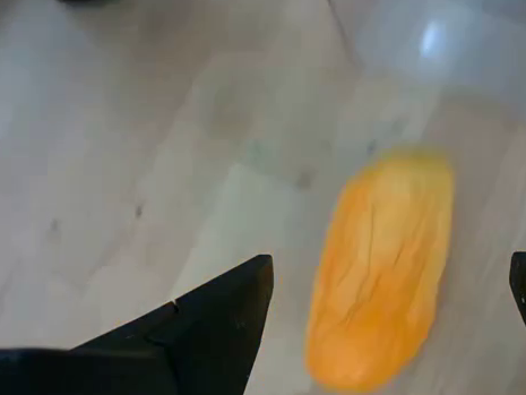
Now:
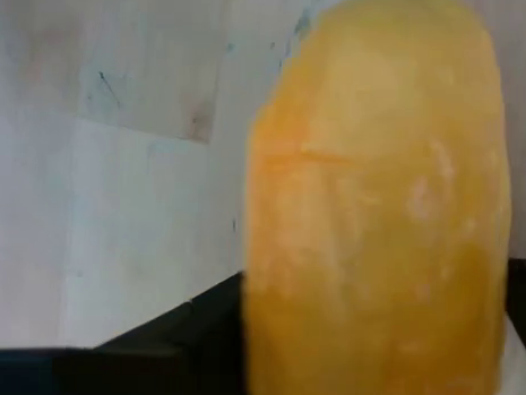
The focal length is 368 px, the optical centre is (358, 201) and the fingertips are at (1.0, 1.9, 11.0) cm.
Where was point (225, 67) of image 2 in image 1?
[326, 155]
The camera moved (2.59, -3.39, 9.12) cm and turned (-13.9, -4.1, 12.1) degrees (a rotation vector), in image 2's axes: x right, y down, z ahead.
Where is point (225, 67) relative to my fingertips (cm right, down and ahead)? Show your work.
Match in image 1: (326, 155)
Lens distortion: small
With the camera's turn undone = (326, 155) rotated by (13.9, 4.1, -12.1) degrees = (332, 66)
Disparity in x = 332 − 225 = 107 px
Pixels from centre = 332 − 358 = -26 px
Depth = (focal length × move right − pixels from centre × move ahead) / disparity = (368 × 2.59 − (-26) × 9.12) / 107 = (953.12 − (-237.12)) / 107 = 1190.24 / 107 = 11.1 cm
Right of the camera = (x − centre x) × depth / focal length = (225 − 358) × 11.1 / 368 = -4.0 cm
Down from the camera = (y − centre y) × depth / focal length = (67 − 201) × 11.1 / 368 = -4.0 cm
Offset = (right, down, depth) − fingertips = (-4.0, -4.0, 11.1) − (1.0, 1.9, 11.0) = (-5.0, -5.9, 0.1) cm
If I closed now, would that point be between the fingertips? no
